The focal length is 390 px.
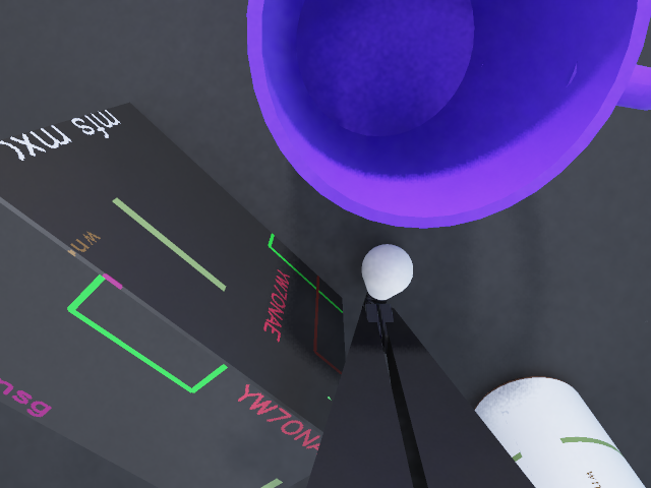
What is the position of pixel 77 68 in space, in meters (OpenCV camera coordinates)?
(-0.111, -0.079, 0.174)

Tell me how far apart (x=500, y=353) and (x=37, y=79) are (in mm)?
294

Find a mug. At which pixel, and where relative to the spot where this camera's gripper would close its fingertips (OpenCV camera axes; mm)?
[441,96], offset (29, -98, -3)

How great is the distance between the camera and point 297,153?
0.296ft

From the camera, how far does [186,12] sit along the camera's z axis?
16.4 cm

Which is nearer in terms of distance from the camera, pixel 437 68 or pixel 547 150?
pixel 547 150

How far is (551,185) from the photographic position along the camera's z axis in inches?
7.79

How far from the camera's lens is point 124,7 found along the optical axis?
0.536 feet

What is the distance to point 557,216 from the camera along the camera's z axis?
0.674ft

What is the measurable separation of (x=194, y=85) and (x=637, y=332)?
29.1 centimetres

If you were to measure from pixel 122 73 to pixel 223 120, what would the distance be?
4.8 centimetres

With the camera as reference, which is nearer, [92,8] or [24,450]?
[92,8]

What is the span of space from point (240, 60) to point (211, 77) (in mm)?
16

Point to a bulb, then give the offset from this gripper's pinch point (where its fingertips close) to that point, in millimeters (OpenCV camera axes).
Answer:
[386, 272], offset (6, -17, 14)

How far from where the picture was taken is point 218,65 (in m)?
0.17

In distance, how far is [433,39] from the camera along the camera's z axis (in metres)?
0.16

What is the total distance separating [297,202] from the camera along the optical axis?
0.20 m

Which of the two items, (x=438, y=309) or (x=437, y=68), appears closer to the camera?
(x=437, y=68)

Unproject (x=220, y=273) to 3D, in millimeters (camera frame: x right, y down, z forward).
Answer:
(-41, 12, 150)

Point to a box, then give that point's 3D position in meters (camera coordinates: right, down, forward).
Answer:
(158, 311), at (-0.049, 0.020, 0.114)
